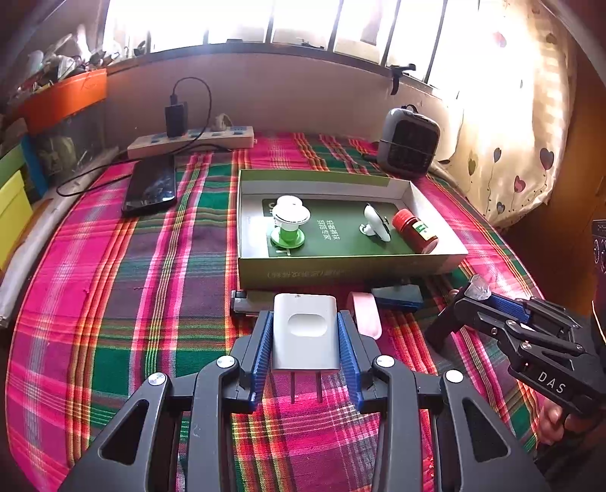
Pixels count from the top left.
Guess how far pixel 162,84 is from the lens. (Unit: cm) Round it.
Roughly 34 cm.

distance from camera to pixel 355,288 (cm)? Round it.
Its depth is about 20 cm.

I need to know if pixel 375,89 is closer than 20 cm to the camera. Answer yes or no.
no

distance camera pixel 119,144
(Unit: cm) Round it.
Around 39 cm.

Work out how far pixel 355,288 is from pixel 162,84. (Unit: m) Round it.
0.56 m

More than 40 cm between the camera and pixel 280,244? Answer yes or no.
no

